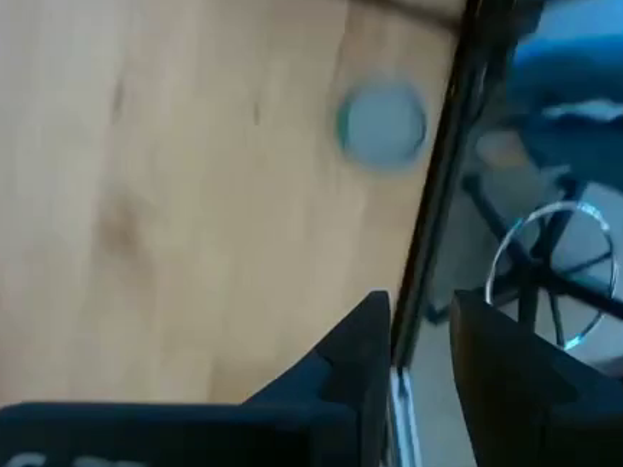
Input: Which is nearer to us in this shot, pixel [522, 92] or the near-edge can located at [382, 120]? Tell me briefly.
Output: The near-edge can located at [382, 120] is the nearer one.
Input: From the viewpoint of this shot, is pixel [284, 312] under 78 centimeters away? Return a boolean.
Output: True
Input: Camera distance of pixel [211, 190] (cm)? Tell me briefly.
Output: Maybe 34.7 centimeters.
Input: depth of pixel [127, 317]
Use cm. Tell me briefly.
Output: I'd estimate 35.2 centimeters.
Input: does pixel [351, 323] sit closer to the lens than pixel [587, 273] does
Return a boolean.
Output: True
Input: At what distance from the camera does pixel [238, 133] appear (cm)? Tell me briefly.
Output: Looks like 34.4 centimeters.
